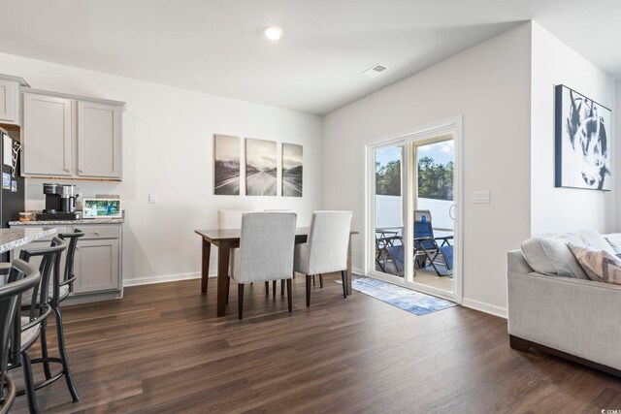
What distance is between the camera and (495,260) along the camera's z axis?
294cm

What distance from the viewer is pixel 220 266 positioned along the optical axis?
2.89 m

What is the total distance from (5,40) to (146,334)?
3188mm

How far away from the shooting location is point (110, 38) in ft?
9.78

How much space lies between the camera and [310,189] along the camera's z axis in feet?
17.9

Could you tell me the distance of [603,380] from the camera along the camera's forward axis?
1.83 meters

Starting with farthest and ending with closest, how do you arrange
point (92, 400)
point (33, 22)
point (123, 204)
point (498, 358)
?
point (123, 204), point (33, 22), point (498, 358), point (92, 400)

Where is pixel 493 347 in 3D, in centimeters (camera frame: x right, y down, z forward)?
(134, 103, 225)

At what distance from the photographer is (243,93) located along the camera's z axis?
4.46m

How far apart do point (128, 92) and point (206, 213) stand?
6.02ft

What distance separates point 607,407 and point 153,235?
4445mm

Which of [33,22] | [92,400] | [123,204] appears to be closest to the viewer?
[92,400]

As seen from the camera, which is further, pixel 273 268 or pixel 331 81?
pixel 331 81

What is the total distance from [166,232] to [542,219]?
4289mm

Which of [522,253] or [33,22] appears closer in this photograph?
[522,253]

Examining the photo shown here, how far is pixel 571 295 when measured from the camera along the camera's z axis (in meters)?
1.96

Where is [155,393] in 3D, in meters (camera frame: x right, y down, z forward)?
(-0.86, 1.03, 1.71)

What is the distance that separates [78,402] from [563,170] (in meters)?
4.08

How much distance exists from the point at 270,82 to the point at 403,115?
1.78 m

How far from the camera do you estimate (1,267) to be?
3.38ft

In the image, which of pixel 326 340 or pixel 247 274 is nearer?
pixel 326 340

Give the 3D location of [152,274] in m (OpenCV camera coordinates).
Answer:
(-2.09, 0.90, 4.09)

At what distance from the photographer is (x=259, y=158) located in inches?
192
